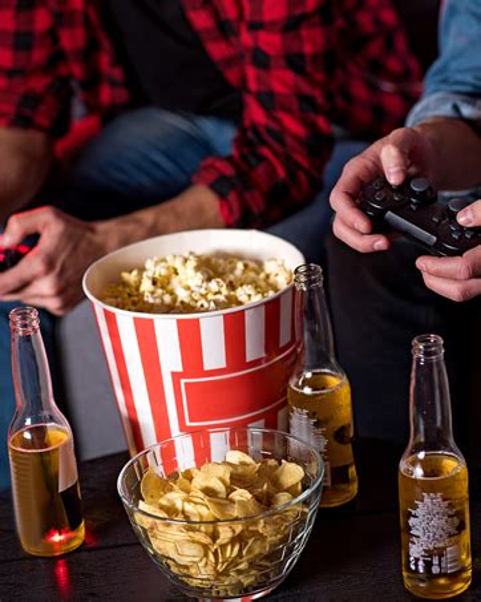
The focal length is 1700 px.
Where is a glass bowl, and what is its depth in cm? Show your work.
Location: (226, 540)
Opposite edges: (130, 521), (316, 510)
Apparent size = √((316 − 130)² + (521 − 510)²) = 186 px
Real size ≈ 15.7 cm
Distance = focal length × real size ÷ apparent size = 1700 × 15.7 ÷ 186 = 143.5 cm
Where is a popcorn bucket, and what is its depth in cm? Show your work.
Location: (198, 347)
Opposite edges: (132, 453), (265, 233)
Apparent size = √((265 − 132)² + (453 − 233)²) = 257 px
Real size ≈ 25.1 cm
Distance = focal length × real size ÷ apparent size = 1700 × 25.1 ÷ 257 = 166.0 cm
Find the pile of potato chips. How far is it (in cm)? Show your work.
Location: (223, 521)
Opposite edges: (148, 532), (306, 509)
Apparent size = √((306 − 148)² + (532 − 509)²) = 160 px
Real size ≈ 13.4 cm
Distance = focal length × real size ÷ apparent size = 1700 × 13.4 ÷ 160 = 142.4 cm
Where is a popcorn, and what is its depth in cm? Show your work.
Location: (197, 283)
Opposite edges: (104, 293), (291, 275)
Apparent size = √((291 − 104)² + (293 − 275)²) = 188 px
Real size ≈ 19.1 cm
Distance = focal length × real size ÷ apparent size = 1700 × 19.1 ÷ 188 = 172.7 cm
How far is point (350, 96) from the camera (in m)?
2.39
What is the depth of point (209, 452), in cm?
156.2
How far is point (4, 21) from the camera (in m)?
2.30
